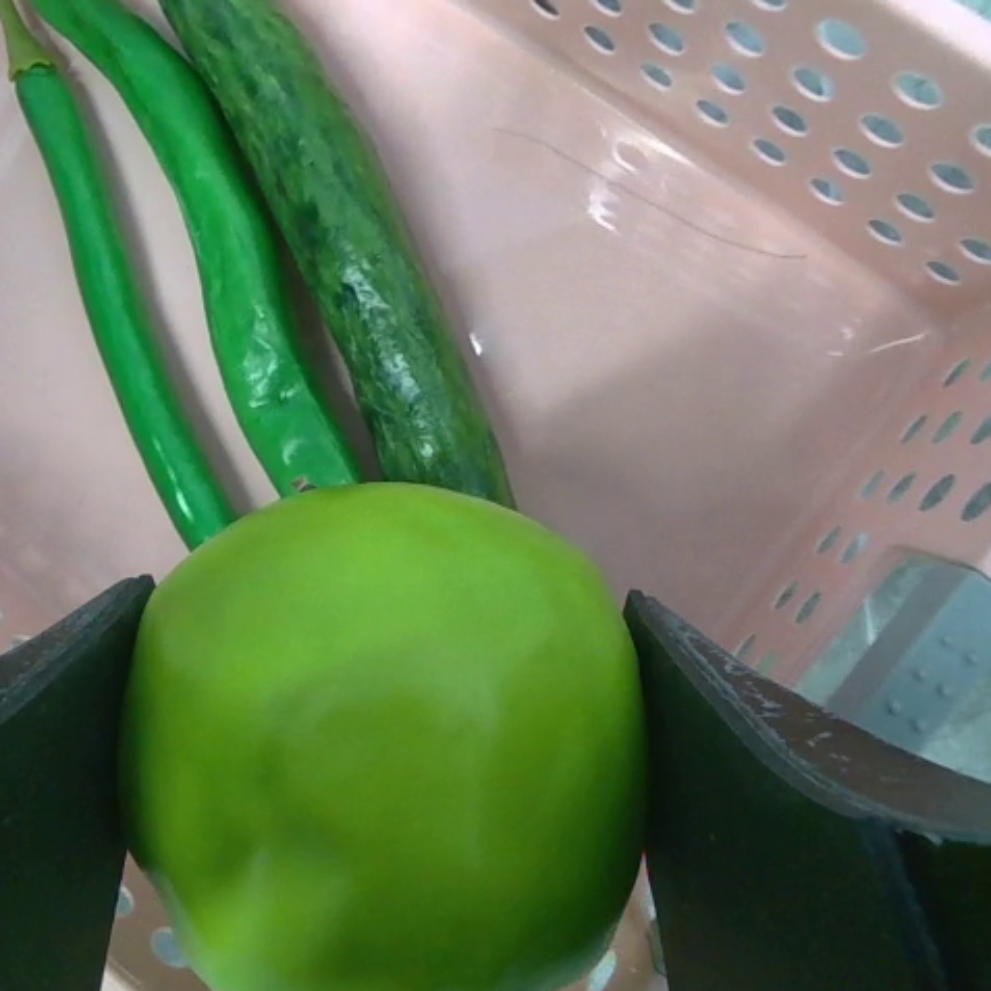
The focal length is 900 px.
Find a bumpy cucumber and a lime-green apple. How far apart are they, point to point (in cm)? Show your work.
Bumpy cucumber: at (360, 250), depth ≈ 19.4 cm
Lime-green apple: at (385, 728), depth ≈ 9.8 cm
Offset across the image ≈ 8.0 cm
Depth offset = 19.4 - 9.8 = 9.6 cm
Total distance = √(offset across the image² + depth offset²) = √(8.0² + 9.6²) = 12.5 cm
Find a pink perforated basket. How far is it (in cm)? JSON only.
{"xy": [724, 273], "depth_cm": 21.4}
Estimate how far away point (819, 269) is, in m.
0.210
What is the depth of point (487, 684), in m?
0.101
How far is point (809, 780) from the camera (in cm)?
7.5
